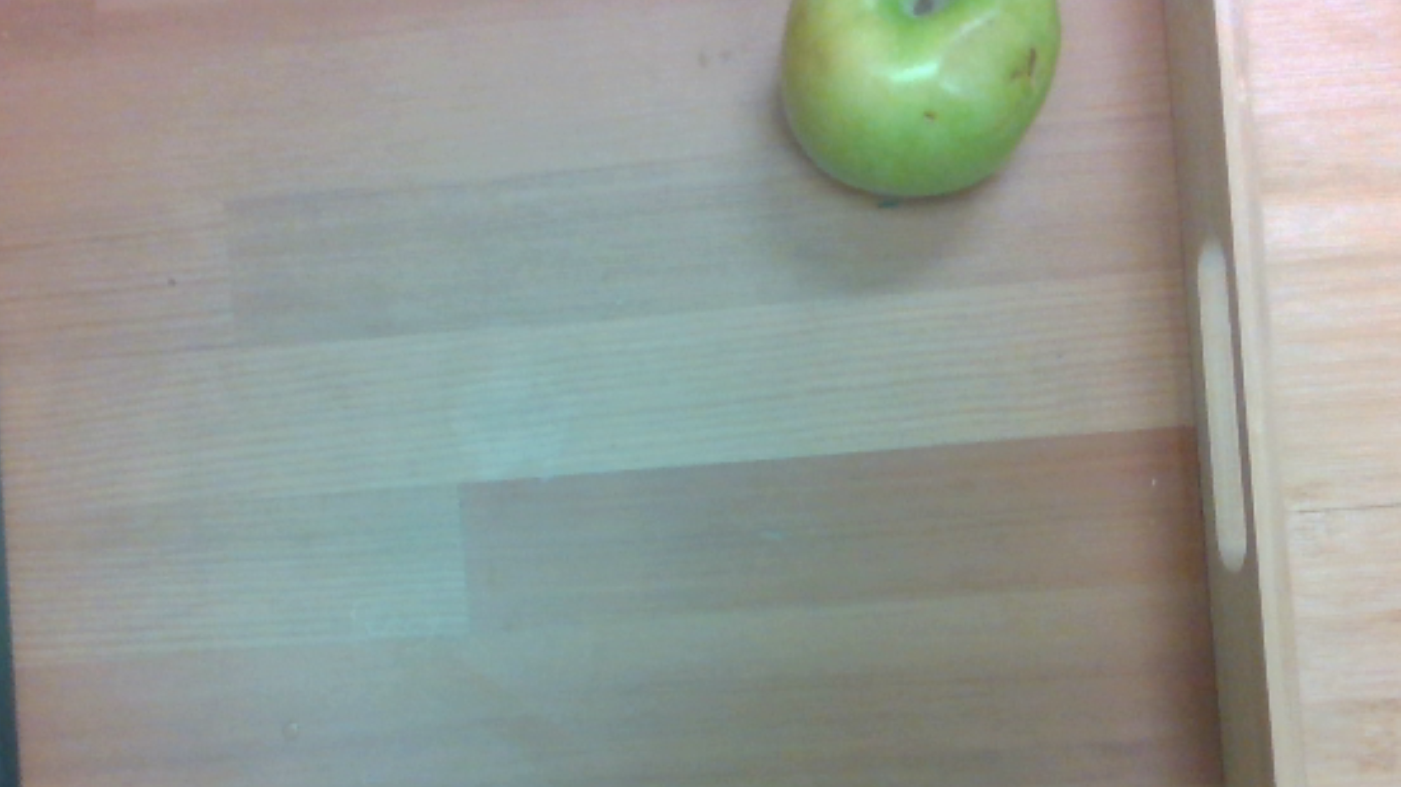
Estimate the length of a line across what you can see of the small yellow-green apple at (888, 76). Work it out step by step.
True span ≈ 5.9 cm
Opposite edges: (780, 76), (1054, 76)
Apparent span = 1054 - 780 = 274 px
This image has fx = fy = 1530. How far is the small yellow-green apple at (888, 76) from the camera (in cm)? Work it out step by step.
Depth = focal length * true span / apparent span = 1530 * 5.9 / 274 = 32.9 cm
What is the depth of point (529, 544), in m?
0.371
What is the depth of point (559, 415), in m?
0.372
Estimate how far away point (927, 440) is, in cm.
37.0
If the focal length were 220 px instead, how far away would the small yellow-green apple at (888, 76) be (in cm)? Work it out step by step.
Depth = focal length * true span / apparent span = 220 * 5.9 / 274 = 4.7 cm
